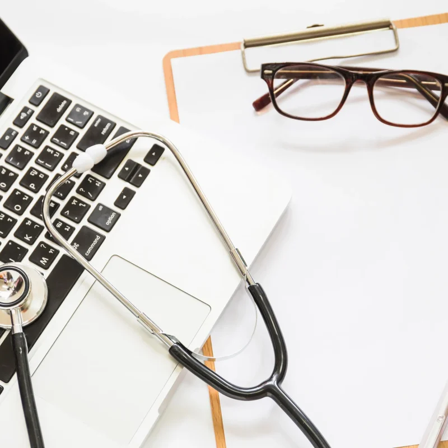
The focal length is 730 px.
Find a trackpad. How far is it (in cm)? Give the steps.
Pixel: (117, 351)
Edges: (73, 415), (164, 282)
Size in the image = √((164 − 73)² + (415 − 282)²) = 161 px
Physical size ≈ 10.4 cm
Depth = focal length × physical size / size in the image = 730 × 10.4 / 161 = 47.2 cm
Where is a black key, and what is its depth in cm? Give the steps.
Pixel: (114, 155)
Edges: (101, 175), (129, 130)
Size in the image = √((129 − 101)² + (175 − 130)²) = 53 px
Physical size ≈ 3.7 cm
Depth = focal length × physical size / size in the image = 730 × 3.7 / 53 = 51.0 cm
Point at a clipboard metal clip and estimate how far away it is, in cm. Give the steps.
Pixel: (321, 36)
Edges: (241, 47), (396, 30)
Size in the image = √((396 − 241)² + (47 − 30)²) = 156 px
Physical size ≈ 12.0 cm
Depth = focal length × physical size / size in the image = 730 × 12.0 / 156 = 56.2 cm
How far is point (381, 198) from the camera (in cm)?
53.4
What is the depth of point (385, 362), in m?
0.506
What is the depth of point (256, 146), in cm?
55.3
